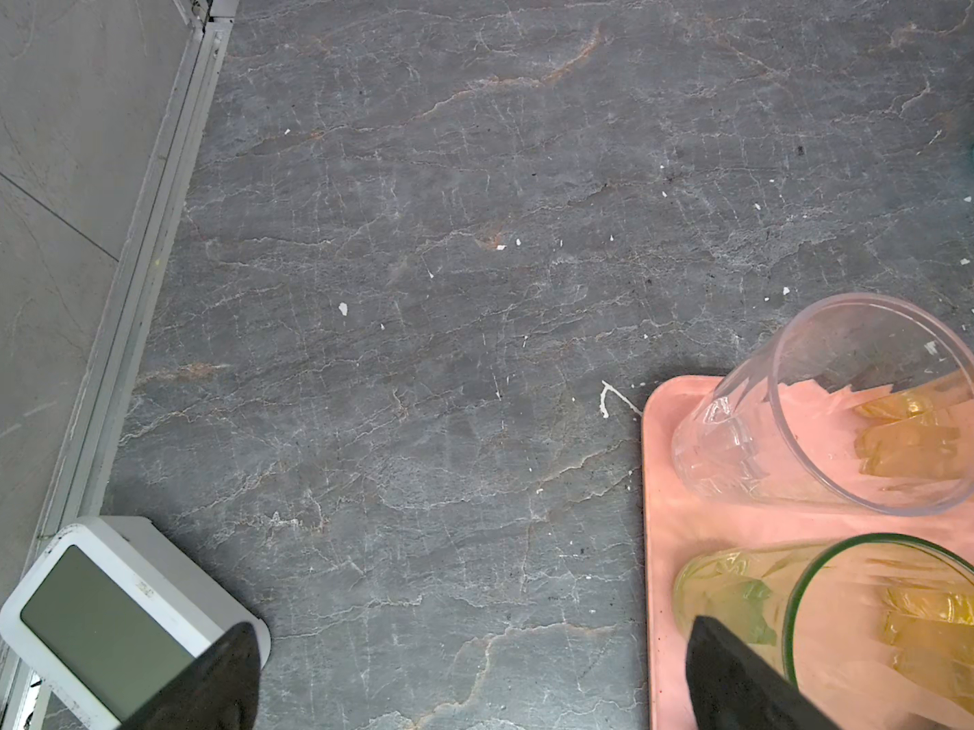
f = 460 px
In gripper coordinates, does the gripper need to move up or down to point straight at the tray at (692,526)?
down
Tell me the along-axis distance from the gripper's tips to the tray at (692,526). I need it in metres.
roughly 0.167 m
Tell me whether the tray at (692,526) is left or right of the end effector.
right
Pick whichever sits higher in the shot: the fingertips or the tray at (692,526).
the tray at (692,526)
